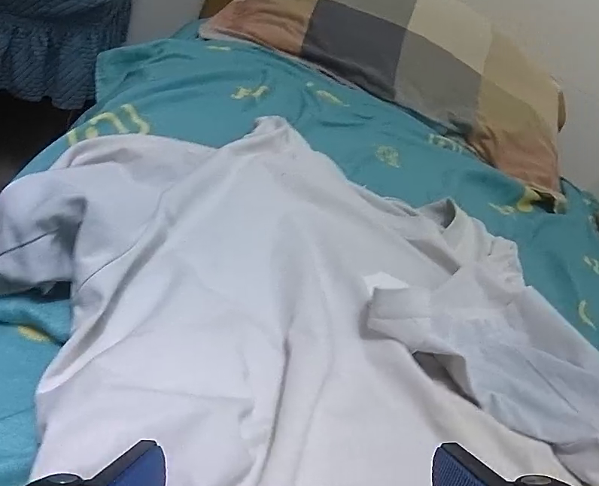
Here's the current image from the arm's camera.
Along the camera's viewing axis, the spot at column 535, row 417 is 0.336 meters out.
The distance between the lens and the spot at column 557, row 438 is 0.325 meters.
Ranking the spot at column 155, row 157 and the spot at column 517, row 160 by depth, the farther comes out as the spot at column 517, row 160.
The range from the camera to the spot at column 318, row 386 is 0.288 meters.
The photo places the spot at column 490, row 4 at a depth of 1.213 meters.
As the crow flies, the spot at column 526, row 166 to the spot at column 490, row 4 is 0.486 meters.
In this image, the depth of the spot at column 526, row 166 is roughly 0.996 meters.
